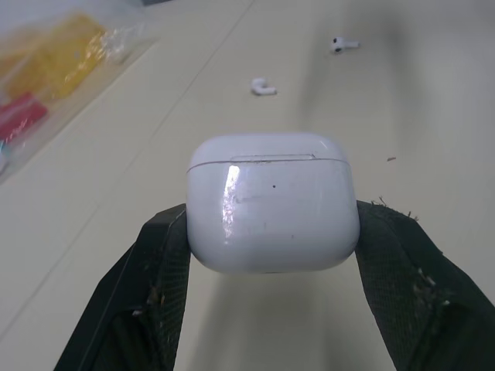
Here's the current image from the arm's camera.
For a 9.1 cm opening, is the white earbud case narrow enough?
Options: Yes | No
Yes
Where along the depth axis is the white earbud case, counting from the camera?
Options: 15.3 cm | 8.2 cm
8.2 cm
